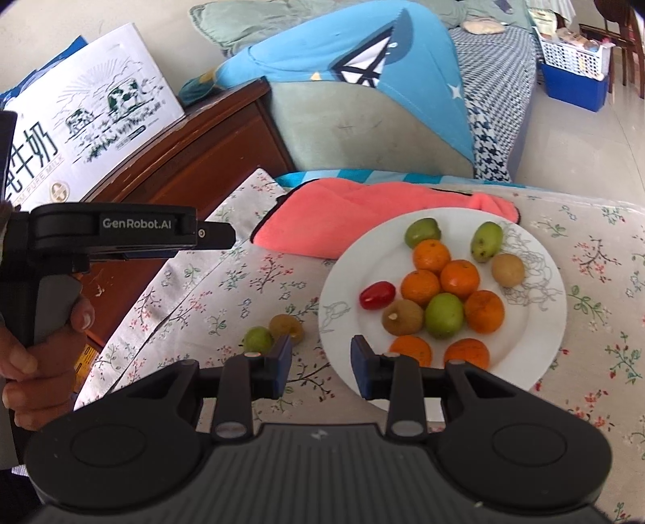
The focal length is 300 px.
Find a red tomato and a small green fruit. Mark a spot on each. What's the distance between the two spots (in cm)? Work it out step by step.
Red tomato: pixel (377, 295), depth ~ 23.7 cm
Small green fruit: pixel (258, 339), depth ~ 24.8 cm
Offset across the image ~ 10.6 cm
Depth offset = 24.8 - 23.7 = 1.1 cm
Distance = sqrt(offset across the image**2 + depth offset**2) = sqrt(10.6**2 + 1.1**2) = 10.7 cm
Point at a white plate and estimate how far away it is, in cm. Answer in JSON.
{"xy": [536, 323], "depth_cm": 17.6}
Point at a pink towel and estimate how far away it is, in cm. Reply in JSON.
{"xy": [363, 218], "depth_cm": 31.2}
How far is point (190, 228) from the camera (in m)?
0.140
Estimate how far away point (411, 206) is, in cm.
30.2
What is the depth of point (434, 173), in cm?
37.8
